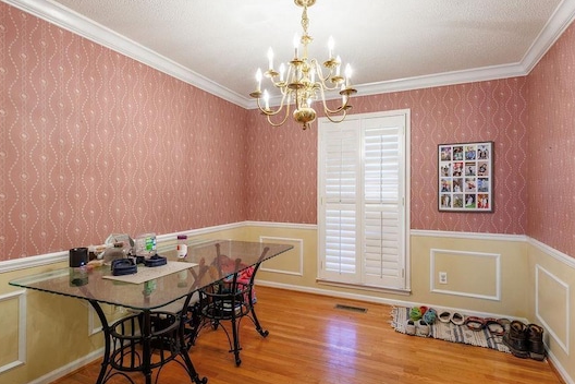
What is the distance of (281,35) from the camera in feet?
8.53

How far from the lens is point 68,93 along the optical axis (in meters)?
2.30

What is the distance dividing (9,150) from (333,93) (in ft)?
10.6

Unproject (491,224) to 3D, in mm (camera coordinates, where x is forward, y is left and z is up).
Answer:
(3410, -2126, -336)

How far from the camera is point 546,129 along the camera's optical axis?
2761mm

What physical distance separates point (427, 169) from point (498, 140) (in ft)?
2.37

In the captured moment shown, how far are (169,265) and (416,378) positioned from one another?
1940 millimetres

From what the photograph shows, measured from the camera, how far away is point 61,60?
2262 millimetres

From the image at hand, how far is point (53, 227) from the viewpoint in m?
2.20

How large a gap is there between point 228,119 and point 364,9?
7.61 feet

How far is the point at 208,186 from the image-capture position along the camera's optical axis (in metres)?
3.78

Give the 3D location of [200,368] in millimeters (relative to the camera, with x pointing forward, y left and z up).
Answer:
(2393, 650, -1316)

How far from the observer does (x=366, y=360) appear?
2548 mm

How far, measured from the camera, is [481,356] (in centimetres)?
266

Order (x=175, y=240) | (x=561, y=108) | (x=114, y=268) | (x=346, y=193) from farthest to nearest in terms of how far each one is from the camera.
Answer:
(x=346, y=193), (x=175, y=240), (x=561, y=108), (x=114, y=268)

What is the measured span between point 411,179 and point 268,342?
232cm

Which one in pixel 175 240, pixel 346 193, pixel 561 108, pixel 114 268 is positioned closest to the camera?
pixel 114 268

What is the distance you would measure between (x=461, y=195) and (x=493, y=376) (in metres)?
1.77

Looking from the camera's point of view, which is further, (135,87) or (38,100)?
(135,87)

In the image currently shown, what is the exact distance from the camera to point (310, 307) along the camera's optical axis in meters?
3.68

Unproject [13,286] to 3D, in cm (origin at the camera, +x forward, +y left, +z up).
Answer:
(199, 173, -60)

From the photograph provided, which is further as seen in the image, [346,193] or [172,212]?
[346,193]

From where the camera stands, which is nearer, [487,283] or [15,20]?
[15,20]
